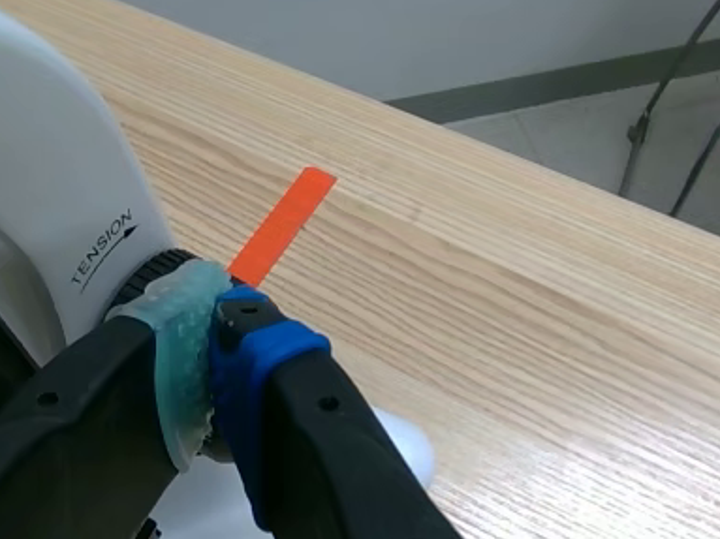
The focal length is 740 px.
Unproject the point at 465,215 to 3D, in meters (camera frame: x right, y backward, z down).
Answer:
(0.057, -0.417, -0.030)

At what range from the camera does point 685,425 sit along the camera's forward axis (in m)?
0.355

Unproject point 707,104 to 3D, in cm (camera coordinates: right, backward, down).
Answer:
(67.7, -152.7, -32.3)

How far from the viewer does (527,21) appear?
1.346 m

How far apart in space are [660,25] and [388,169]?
115.8cm

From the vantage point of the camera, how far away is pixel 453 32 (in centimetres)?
131.3

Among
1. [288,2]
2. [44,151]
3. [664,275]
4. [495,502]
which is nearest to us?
[44,151]

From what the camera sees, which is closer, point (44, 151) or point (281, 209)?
point (44, 151)

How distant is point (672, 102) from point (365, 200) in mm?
1295

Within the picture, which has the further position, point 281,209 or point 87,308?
point 281,209

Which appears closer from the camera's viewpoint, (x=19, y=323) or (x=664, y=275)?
(x=19, y=323)

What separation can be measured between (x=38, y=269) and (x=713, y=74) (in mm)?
1665

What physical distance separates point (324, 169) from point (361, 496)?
14.47 inches

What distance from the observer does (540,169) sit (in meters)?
0.438

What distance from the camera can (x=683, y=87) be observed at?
5.082ft

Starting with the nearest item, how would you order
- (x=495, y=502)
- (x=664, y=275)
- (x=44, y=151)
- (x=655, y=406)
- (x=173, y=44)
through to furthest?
(x=44, y=151)
(x=495, y=502)
(x=655, y=406)
(x=664, y=275)
(x=173, y=44)

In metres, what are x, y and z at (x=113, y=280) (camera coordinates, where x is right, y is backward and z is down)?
(-0.058, -0.169, 0.003)

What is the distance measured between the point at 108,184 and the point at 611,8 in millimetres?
1371

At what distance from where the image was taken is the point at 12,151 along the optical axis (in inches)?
5.09

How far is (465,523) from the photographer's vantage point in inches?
12.77

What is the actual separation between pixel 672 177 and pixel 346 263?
1.196 metres

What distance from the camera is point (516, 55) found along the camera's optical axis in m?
1.402

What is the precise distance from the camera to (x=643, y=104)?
5.034ft
